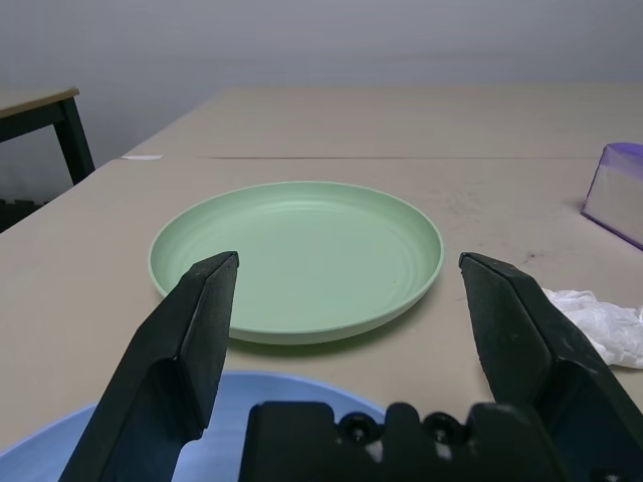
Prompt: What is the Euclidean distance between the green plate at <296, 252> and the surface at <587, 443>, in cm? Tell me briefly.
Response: 22.9 cm

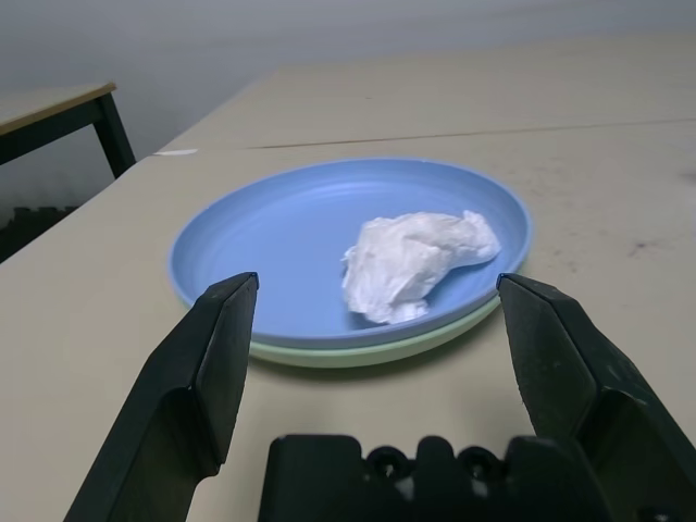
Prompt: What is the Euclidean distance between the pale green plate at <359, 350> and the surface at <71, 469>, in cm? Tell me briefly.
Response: 12.0 cm

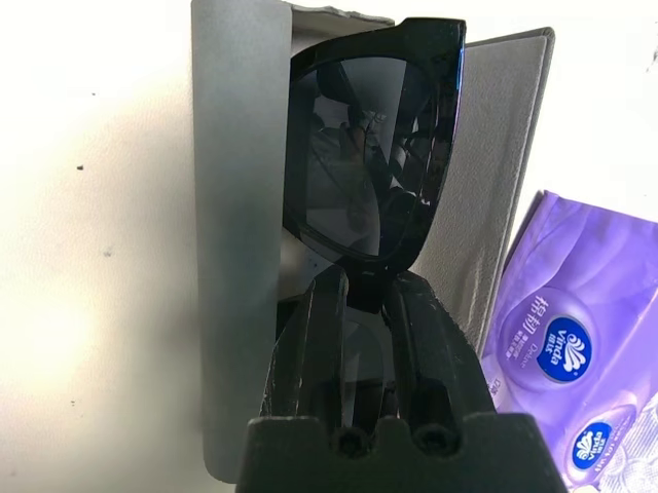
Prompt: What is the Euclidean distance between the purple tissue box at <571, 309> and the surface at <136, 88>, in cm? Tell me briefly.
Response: 18.1 cm

